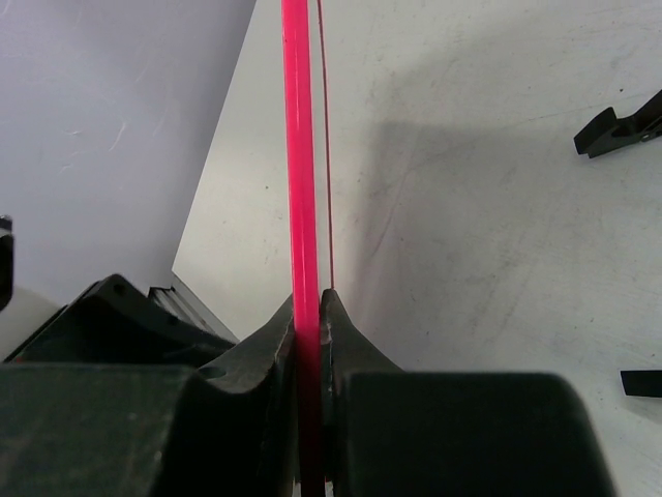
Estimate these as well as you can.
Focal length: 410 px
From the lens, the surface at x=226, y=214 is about 0.656 meters away.
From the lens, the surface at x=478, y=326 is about 0.303 meters away.
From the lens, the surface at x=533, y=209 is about 0.290 meters away.
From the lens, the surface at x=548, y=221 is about 0.280 meters away.
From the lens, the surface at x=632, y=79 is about 0.259 meters away.
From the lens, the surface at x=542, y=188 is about 0.288 meters away.
